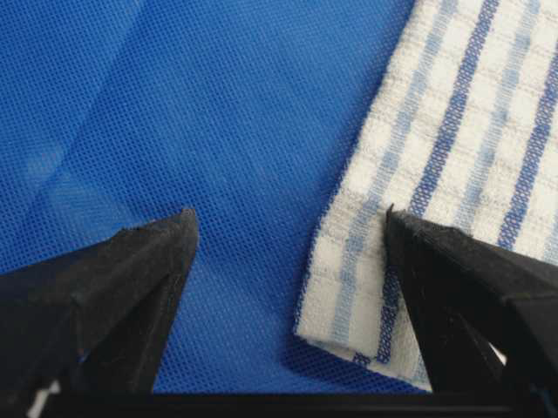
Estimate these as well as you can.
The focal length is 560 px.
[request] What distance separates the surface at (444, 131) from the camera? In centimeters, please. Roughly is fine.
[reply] roughly 17 centimeters
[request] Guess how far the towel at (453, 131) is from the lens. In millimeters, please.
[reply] roughly 167 millimeters
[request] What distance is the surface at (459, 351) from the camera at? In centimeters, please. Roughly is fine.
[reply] roughly 12 centimeters
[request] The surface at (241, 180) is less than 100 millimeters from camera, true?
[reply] no
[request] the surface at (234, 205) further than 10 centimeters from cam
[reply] yes
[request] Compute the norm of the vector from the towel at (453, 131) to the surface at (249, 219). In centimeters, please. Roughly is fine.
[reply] roughly 7 centimeters
